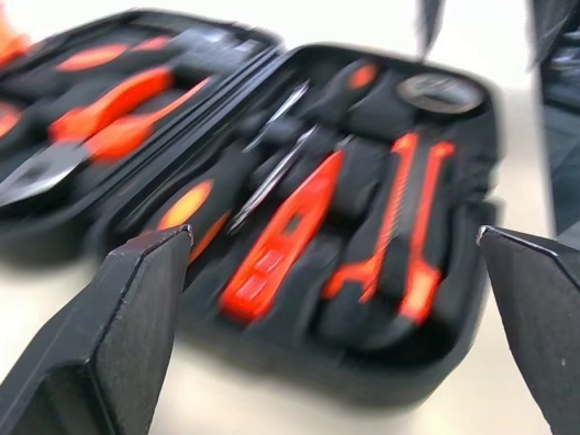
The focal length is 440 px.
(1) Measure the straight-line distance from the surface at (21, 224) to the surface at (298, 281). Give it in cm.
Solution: 10.9 centimeters
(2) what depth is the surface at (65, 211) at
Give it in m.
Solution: 0.166 meters
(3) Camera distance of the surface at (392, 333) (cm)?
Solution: 14.2 centimeters
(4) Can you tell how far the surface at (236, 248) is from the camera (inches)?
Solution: 6.9 inches
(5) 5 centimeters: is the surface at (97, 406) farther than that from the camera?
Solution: Yes
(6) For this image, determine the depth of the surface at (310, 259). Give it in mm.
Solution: 165 millimeters
